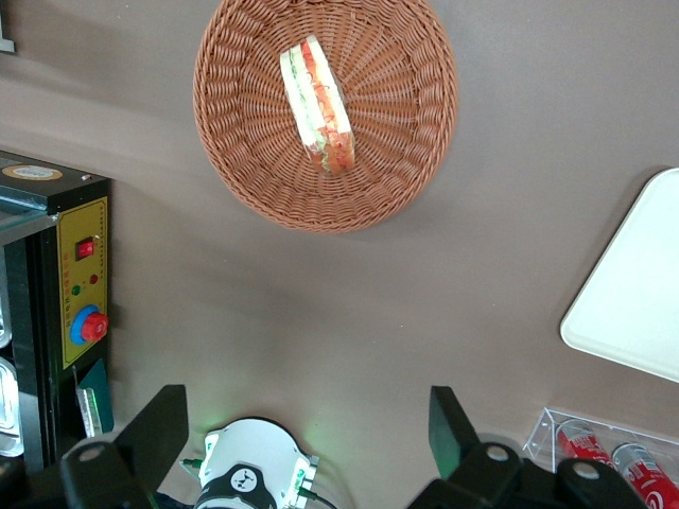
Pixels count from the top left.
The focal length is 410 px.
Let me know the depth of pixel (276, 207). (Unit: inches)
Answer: Pixel (276, 207) appears at a camera distance of 20.2 in.
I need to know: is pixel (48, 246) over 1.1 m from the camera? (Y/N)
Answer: N
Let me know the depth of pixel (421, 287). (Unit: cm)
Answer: The distance between the lens and pixel (421, 287) is 58.0 cm.
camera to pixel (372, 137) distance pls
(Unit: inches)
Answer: The distance between the lens and pixel (372, 137) is 19.7 in.
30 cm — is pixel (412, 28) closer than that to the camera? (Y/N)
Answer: N
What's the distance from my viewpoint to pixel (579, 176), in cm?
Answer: In this image, the depth of pixel (579, 176) is roughly 50.1 cm.
